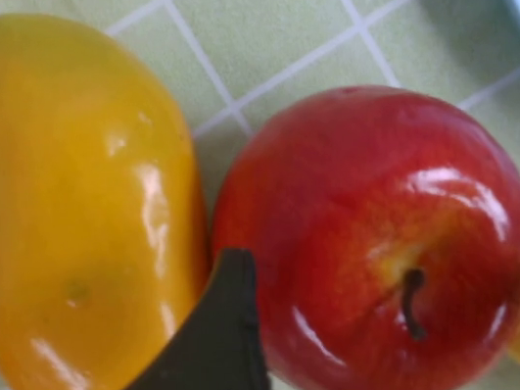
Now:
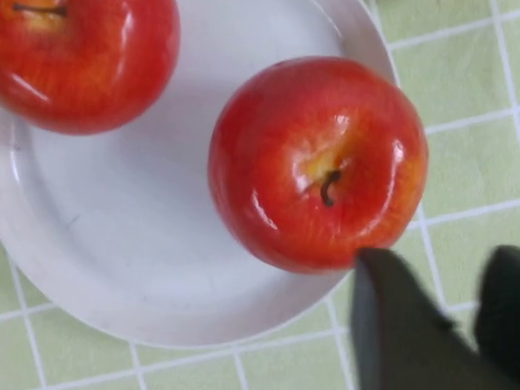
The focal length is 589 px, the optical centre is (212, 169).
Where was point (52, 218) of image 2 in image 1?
out of view
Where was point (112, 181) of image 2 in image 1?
out of view
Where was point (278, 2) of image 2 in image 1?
out of view
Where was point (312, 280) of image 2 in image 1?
out of view
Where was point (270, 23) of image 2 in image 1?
out of view
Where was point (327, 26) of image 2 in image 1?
out of view
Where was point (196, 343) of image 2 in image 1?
out of view
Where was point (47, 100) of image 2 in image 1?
out of view
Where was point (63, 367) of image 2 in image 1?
out of view
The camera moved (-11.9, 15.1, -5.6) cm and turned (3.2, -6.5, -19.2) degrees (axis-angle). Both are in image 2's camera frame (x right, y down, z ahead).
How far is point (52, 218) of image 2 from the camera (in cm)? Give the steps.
Same point in image 1: out of view, so can't triangulate
Depth ≈ 28.2 cm
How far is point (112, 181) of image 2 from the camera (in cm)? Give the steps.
Same point in image 1: out of view, so can't triangulate
Depth ≈ 28.0 cm
